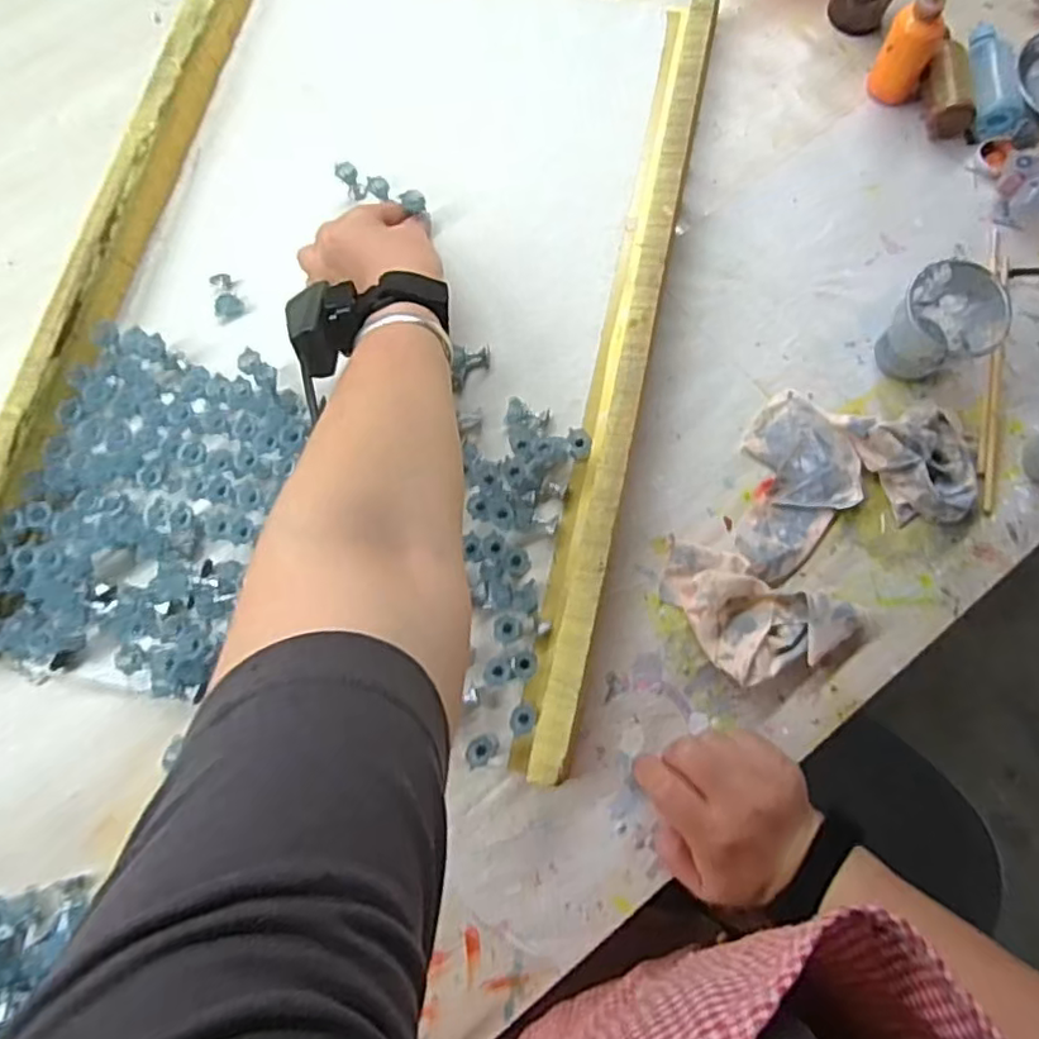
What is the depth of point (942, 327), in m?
0.45
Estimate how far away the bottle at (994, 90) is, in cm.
56.3
